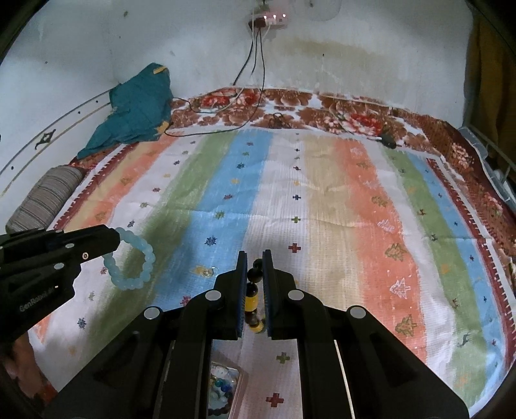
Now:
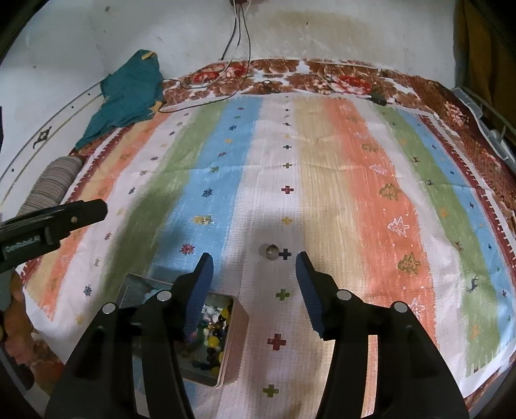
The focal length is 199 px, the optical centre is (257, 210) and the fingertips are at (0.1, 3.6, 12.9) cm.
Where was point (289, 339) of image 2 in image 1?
[287, 398]
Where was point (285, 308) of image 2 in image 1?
[284, 371]
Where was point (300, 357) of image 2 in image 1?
[295, 413]
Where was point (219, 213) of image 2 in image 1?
[222, 267]
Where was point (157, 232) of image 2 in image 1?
[156, 279]
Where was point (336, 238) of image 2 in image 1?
[339, 302]
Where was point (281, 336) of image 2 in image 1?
[279, 395]
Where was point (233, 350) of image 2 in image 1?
[236, 411]
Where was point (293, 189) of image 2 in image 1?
[300, 247]
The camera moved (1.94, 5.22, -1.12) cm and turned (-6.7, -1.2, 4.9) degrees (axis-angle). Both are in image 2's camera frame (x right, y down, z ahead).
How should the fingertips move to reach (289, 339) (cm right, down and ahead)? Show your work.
Same point in image 1: (287, 398)
Lens distortion: too large to triangulate
Depth ~ 18.5 cm
Right of the camera ~ 3.6 cm
Down from the camera ~ 14.4 cm
Offset = (right, down, depth) - fingertips = (3.6, 14.4, 18.5) - (0.1, 3.6, 12.9) = (3.5, 10.8, 5.6) cm
Between the fingers? no
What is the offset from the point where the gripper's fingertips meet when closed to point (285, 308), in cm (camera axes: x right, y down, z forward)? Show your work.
Same point in image 1: (284, 371)
Lens distortion: too large to triangulate
Depth ~ 21.1 cm
Right of the camera ~ 3.2 cm
Down from the camera ~ 11.5 cm
Offset = (right, down, depth) - fingertips = (3.2, 11.5, 21.1) - (0.1, 3.6, 12.9) = (3.1, 7.9, 8.2) cm
Between the fingers? no
